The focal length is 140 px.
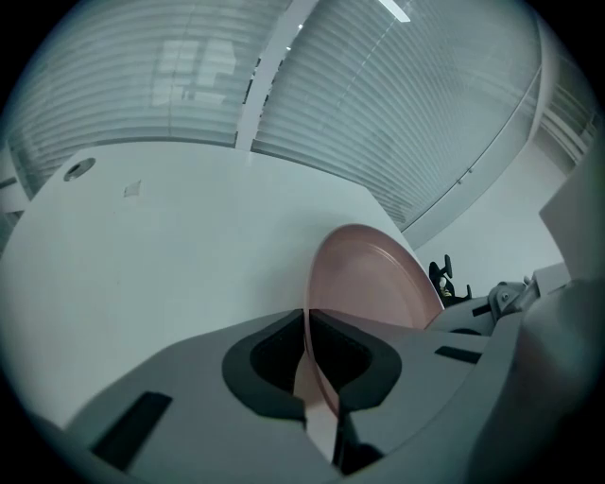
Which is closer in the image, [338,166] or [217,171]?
[217,171]

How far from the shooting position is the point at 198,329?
8.4cm

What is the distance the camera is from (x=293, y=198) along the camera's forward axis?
0.731ft

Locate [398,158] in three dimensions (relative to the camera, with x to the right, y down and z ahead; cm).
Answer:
(32.0, -27.9, 38.7)

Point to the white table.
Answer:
(160, 247)

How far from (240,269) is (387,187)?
589 millimetres

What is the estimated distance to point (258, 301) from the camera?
0.119 metres

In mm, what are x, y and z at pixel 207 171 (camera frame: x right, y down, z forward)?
(-142, -103, 175)

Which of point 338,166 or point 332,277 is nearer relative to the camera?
point 332,277

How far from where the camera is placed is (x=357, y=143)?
32.5cm

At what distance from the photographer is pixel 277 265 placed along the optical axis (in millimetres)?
147

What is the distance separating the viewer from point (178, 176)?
0.481 ft

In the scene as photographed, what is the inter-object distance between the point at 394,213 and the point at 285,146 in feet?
2.125

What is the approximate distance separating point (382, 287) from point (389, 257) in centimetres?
5.7

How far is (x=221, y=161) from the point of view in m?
0.201

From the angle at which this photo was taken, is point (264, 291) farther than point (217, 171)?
No

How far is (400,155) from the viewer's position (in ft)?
1.242

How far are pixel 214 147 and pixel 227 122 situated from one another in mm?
60
